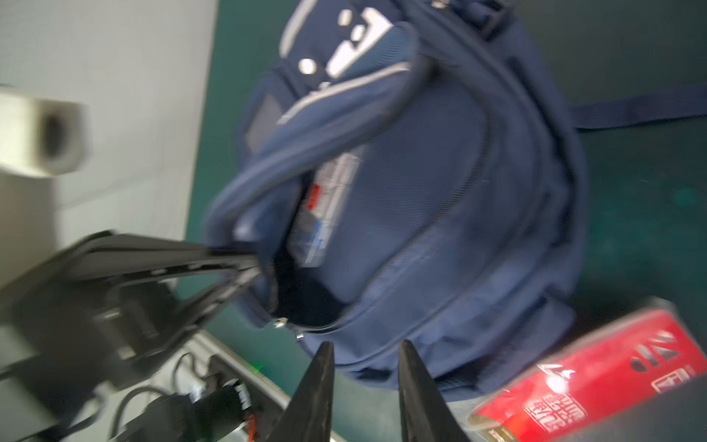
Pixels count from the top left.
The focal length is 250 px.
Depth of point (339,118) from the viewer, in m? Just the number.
0.137
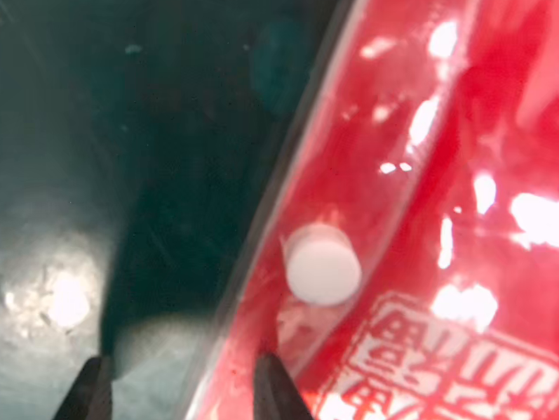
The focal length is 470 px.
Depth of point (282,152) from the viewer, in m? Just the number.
0.088
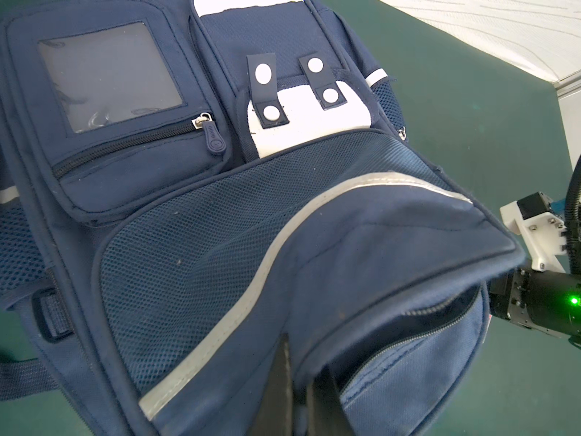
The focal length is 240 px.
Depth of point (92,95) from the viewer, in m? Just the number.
0.190
